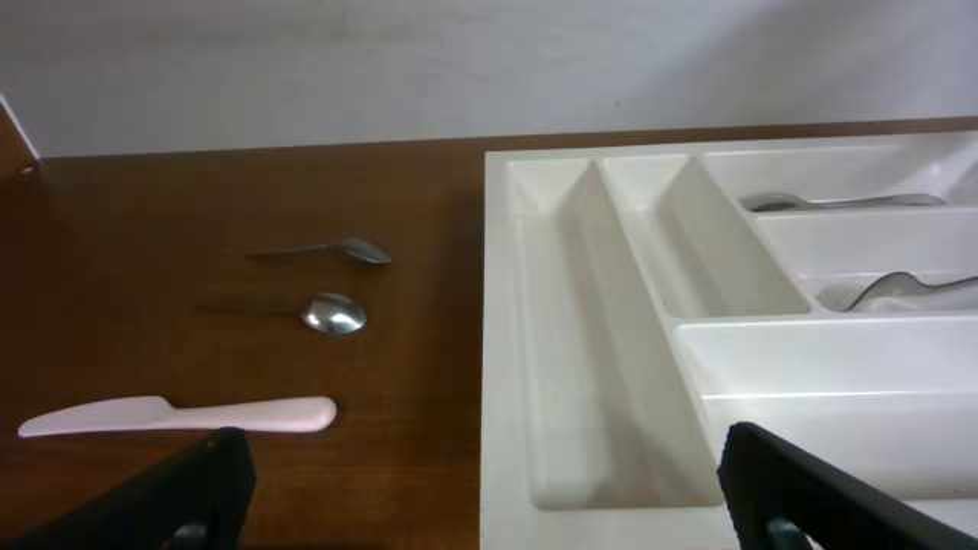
Identify whether the metal spoon at (330,313) is left or right of the gripper in the image. -> left
How far is the white plastic knife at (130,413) laterally from where the fingertips are in centimetres? -> left 20.4
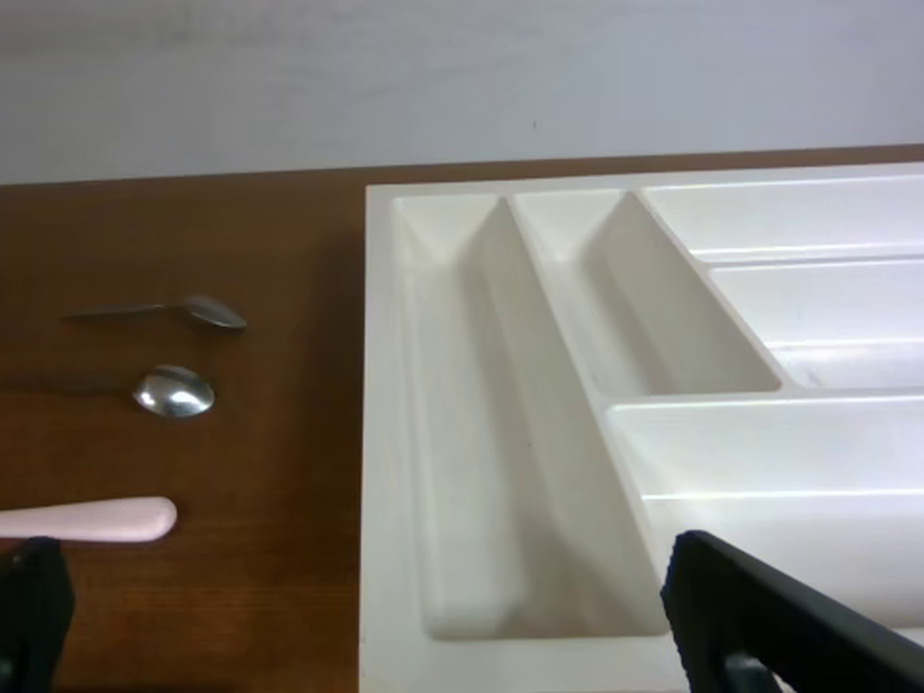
Identify whether the spoon at (204,307) is left or right of the gripper in the image. -> left
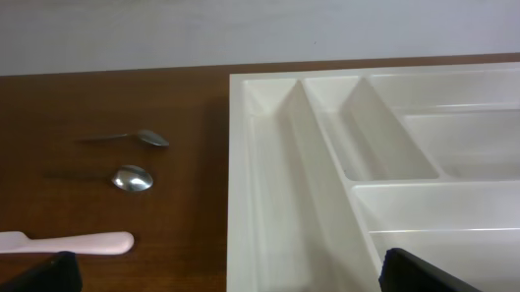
Identify whether the metal spoon at (132,179) is left or right of the gripper in the image. -> left
